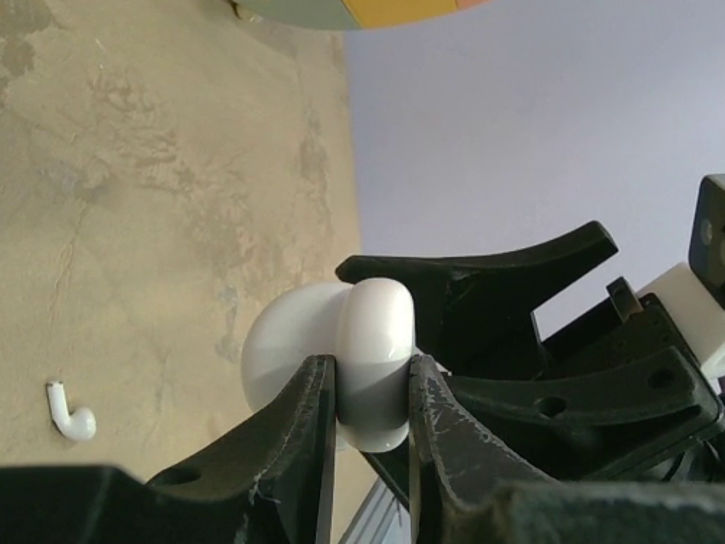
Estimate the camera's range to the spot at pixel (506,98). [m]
About 0.709m

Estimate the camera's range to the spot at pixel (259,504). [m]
About 0.067m

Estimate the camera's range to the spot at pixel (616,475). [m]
About 0.161m

